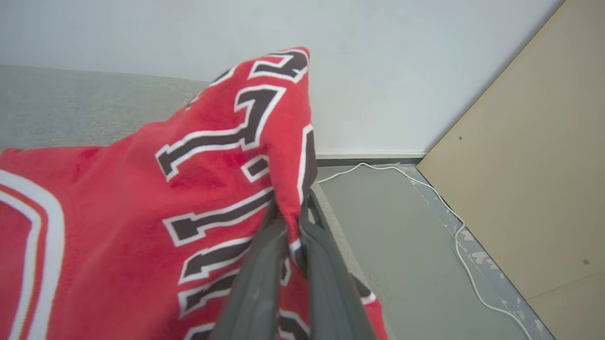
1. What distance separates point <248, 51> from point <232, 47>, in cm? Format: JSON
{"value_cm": 3.2}
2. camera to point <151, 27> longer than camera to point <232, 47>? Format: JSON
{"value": false}
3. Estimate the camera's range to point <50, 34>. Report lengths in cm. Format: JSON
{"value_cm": 33.7}
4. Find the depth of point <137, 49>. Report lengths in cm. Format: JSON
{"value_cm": 39.6}
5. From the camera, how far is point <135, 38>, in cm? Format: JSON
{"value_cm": 38.4}
